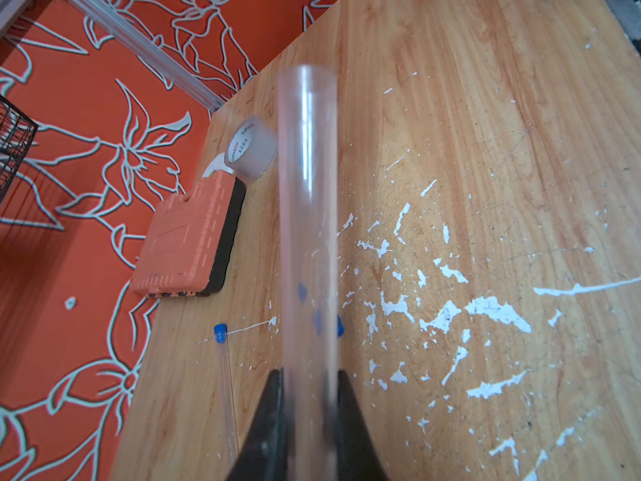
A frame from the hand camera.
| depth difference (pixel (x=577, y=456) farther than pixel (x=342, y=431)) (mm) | 83 |
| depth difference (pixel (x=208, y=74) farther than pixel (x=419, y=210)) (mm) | 489 |
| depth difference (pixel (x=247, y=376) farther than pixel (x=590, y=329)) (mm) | 164 |
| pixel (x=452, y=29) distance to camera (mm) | 296 |
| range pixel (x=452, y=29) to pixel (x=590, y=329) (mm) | 302 |
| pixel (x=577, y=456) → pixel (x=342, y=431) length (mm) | 168 |
